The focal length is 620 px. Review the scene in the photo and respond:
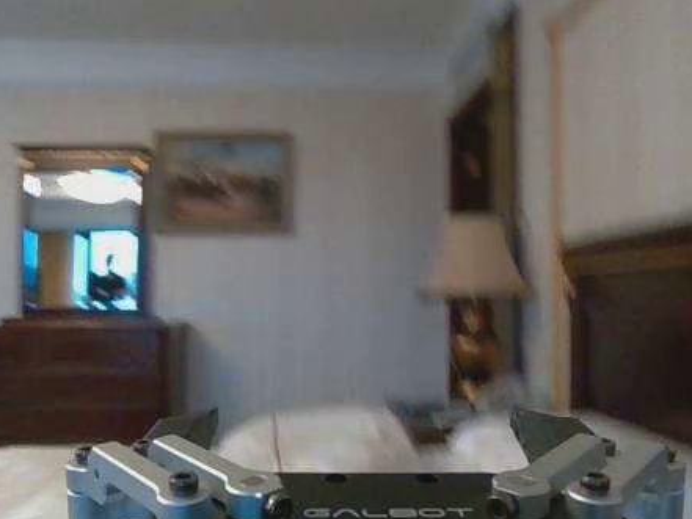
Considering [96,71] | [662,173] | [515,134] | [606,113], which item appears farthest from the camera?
[96,71]

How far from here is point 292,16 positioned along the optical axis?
3.293 m

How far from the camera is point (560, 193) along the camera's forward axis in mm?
2174

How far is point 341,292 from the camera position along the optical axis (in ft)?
12.030

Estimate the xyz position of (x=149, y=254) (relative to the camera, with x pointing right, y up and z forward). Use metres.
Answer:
(-1.150, 0.027, 3.586)

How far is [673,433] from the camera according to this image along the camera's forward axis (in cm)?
144.9

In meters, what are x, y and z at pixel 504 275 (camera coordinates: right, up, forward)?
(0.591, -0.059, 2.304)

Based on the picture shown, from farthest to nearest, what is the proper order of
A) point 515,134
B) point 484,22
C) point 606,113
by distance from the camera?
point 484,22, point 515,134, point 606,113

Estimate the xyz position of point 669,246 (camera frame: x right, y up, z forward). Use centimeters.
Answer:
(76.1, 2.9, 145.3)

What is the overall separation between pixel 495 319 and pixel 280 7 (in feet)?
6.289

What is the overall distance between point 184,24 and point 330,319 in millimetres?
1840

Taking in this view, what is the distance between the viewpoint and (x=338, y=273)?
3672 millimetres

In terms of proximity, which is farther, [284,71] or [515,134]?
[284,71]

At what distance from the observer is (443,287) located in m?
2.336

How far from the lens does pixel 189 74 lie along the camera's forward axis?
12.028ft

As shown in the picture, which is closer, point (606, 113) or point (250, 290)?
point (606, 113)

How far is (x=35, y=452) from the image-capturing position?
1518mm

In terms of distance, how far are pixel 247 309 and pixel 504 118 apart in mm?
1817

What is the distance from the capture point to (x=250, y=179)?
365.9 cm

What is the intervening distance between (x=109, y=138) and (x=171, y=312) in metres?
1.090

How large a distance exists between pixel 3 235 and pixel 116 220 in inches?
25.87

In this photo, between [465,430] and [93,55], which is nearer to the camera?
[465,430]

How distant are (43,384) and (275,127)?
1913mm
